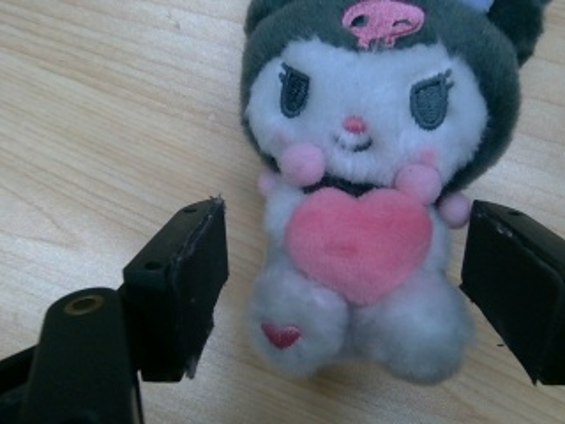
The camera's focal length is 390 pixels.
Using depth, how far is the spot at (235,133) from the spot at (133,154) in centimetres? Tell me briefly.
Roughly 3.4cm in a straight line.
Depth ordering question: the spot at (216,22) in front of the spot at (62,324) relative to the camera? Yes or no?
no
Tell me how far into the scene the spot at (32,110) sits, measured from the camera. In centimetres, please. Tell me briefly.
About 13.3cm from the camera.
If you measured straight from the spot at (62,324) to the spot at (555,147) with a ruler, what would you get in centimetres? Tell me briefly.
Roughly 15.4cm.
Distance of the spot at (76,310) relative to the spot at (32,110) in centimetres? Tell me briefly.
Best guess: 9.7cm.
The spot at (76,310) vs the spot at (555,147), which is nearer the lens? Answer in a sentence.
The spot at (76,310) is the nearer one.
